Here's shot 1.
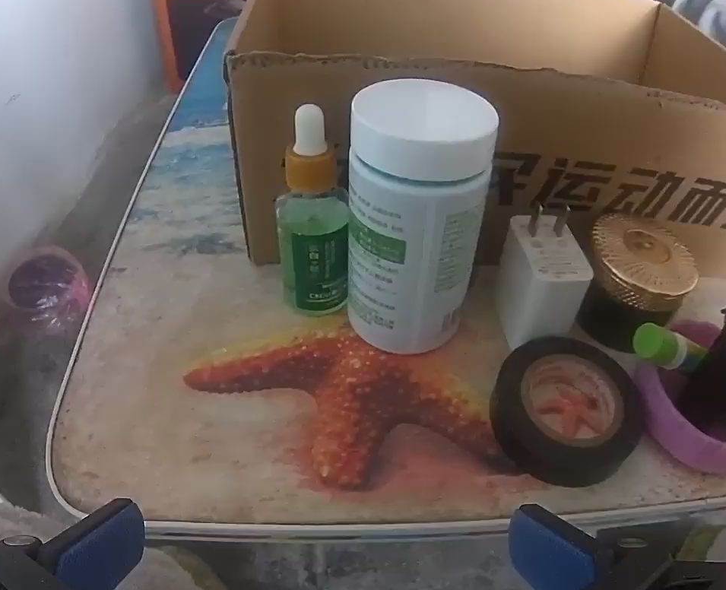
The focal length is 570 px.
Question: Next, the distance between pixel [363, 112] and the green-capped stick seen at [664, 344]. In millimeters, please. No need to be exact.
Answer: About 141 millimeters

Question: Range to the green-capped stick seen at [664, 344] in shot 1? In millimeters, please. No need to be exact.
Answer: About 201 millimeters

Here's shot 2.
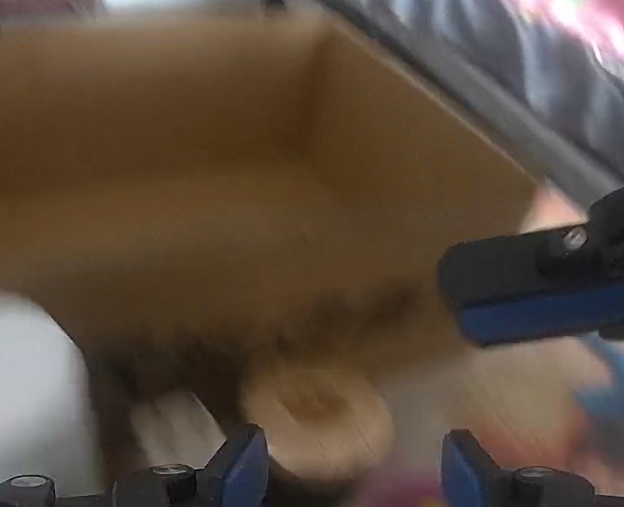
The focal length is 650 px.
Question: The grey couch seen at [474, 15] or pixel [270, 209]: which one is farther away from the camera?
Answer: The grey couch seen at [474, 15]

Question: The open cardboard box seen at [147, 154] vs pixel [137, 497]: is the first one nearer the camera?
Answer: No

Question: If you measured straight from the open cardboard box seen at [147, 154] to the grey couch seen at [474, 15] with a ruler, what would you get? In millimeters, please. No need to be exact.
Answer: About 502 millimeters

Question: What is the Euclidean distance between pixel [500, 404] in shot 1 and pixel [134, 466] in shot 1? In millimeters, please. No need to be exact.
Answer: About 143 millimeters

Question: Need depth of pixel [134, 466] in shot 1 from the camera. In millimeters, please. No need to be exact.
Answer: About 200 millimeters

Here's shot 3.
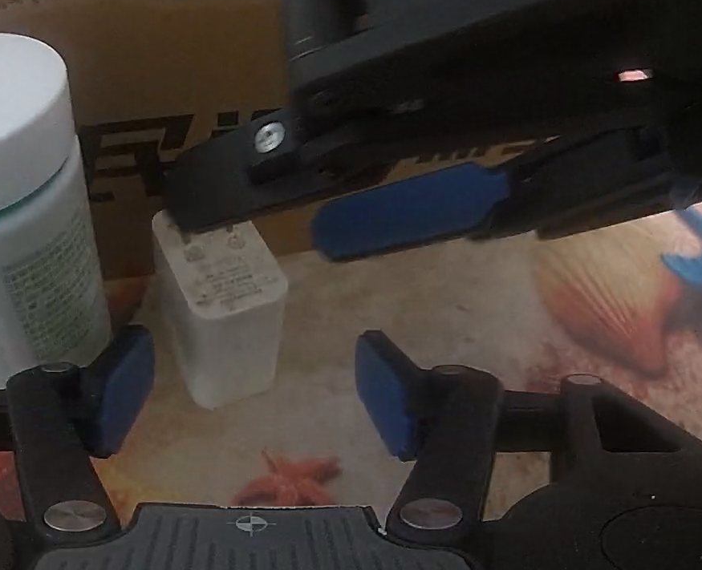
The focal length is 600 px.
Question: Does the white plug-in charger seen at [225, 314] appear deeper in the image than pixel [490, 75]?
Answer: Yes

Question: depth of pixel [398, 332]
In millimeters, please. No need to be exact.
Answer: About 208 millimeters

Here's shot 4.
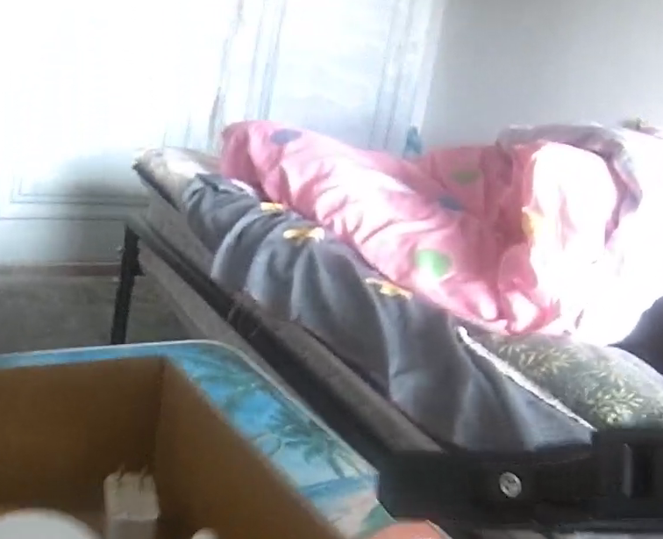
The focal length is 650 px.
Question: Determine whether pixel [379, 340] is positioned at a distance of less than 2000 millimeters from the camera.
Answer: Yes

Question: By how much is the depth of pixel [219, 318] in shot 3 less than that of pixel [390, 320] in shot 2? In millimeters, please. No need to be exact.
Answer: 110 millimeters

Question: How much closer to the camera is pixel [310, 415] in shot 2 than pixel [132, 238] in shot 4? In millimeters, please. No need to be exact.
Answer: 1209 millimeters

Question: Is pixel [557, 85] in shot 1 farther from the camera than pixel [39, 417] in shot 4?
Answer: No

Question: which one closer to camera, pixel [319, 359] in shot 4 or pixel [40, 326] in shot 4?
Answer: Pixel [319, 359] in shot 4

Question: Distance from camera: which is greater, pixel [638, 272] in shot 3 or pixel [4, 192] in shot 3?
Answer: Pixel [638, 272] in shot 3

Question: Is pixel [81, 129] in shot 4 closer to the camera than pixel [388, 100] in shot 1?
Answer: No

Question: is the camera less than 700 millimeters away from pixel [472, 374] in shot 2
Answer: Yes

